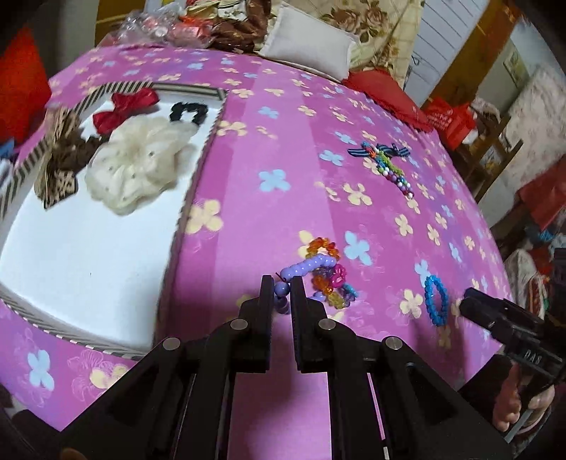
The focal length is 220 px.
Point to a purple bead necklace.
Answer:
(306,265)

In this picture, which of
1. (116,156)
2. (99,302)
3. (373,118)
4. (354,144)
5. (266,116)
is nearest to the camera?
(99,302)

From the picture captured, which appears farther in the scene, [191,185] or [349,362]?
[191,185]

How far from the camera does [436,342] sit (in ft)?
0.633

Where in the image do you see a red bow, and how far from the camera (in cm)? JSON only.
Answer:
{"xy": [123, 107], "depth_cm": 20.6}

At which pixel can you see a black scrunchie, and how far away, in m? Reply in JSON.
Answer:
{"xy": [187, 112], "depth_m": 0.250}

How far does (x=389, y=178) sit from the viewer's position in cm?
33.6

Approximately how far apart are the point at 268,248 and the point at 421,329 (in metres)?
0.200

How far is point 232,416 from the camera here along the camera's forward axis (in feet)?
0.358

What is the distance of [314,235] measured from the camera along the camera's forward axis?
217 mm

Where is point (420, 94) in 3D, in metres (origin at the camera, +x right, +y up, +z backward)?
(0.929, 0.910, -1.010)

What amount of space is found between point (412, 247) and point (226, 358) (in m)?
0.286

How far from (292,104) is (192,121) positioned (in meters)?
0.221

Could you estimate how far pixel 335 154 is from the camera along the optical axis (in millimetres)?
319

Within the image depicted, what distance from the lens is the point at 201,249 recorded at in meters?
0.171

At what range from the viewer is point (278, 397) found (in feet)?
0.415

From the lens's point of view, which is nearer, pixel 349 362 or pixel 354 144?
pixel 349 362

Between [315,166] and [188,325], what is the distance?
0.786ft

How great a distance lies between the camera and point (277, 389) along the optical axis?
0.130 meters

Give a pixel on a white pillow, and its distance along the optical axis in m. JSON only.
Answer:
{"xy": [311, 53], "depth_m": 0.681}

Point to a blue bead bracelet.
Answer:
[436, 300]

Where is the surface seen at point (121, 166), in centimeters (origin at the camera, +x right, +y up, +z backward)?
(-13.9, 5.7, -14.8)

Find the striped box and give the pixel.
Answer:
(192, 166)
